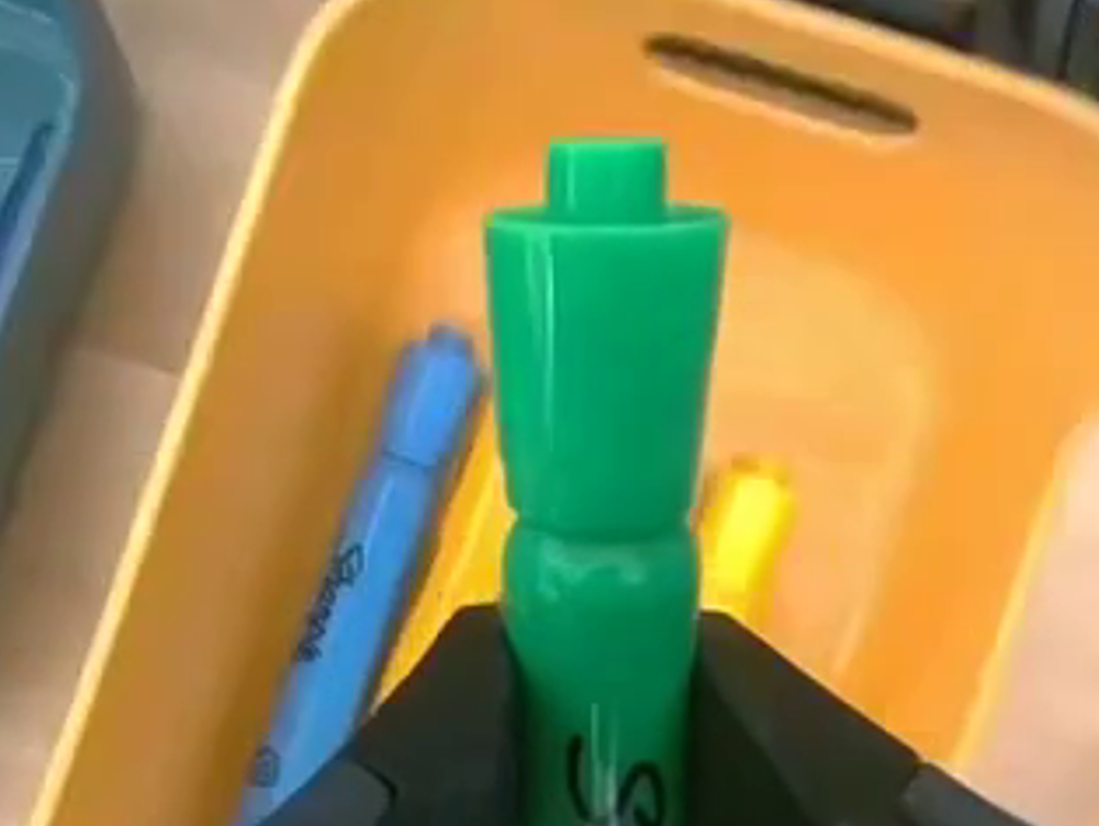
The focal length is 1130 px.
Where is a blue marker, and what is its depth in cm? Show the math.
Pixel: (435, 386)
Endpoints: (325, 575), (404, 604)
Span in pixels = √((404 - 325)² + (604 - 575)²) = 84 px
True span ≈ 1.7 cm
Distance = focal length · true span / span in pixels = 1130 · 1.7 / 84 = 22.9 cm
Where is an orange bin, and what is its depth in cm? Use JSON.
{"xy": [971, 253], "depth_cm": 20.4}
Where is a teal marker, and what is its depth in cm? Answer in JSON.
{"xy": [607, 260], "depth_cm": 9.0}
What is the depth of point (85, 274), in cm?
24.3
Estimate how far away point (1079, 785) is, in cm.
23.6
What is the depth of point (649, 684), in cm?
9.4
